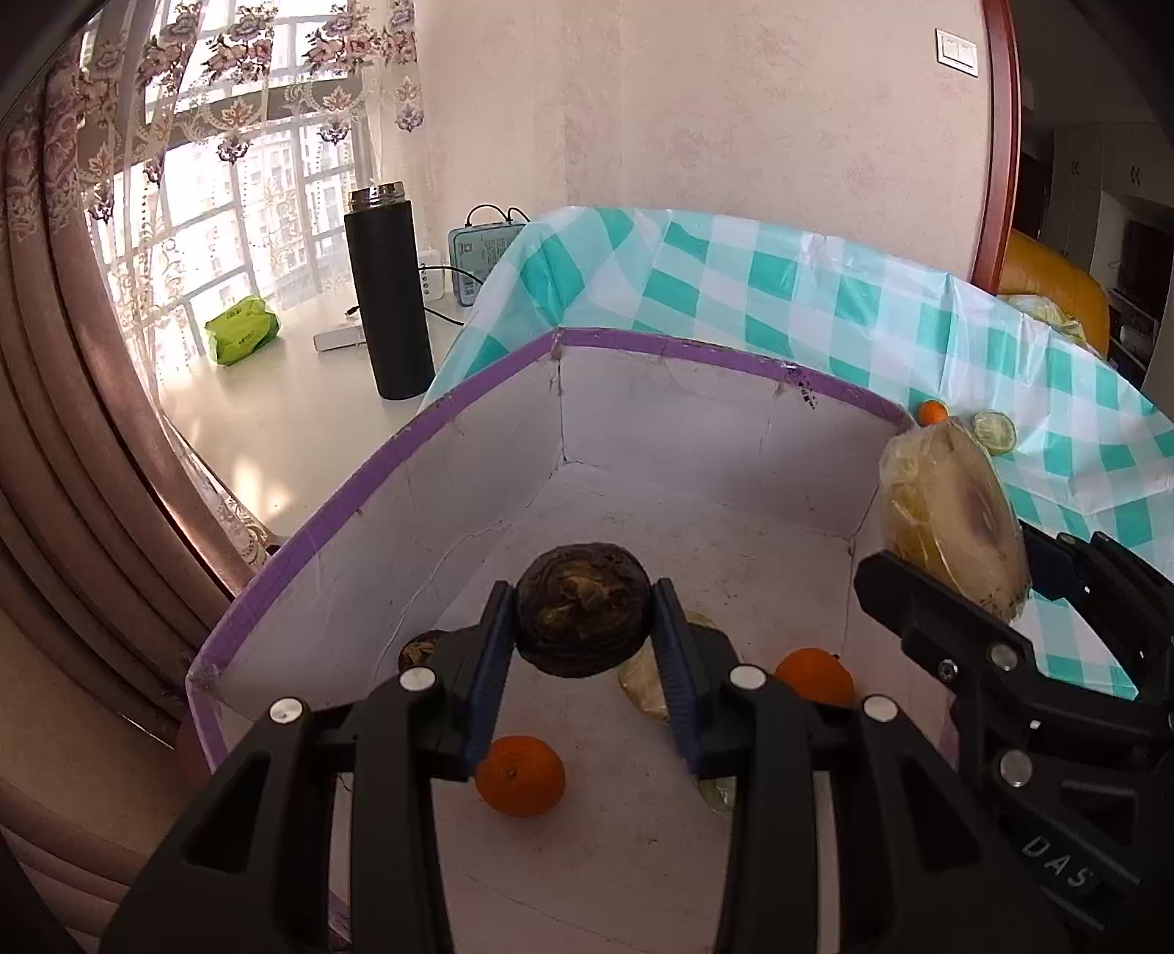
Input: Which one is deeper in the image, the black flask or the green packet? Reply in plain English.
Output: The green packet is the more distant one.
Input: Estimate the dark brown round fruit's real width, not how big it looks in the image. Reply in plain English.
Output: I'd say 3.3 cm.
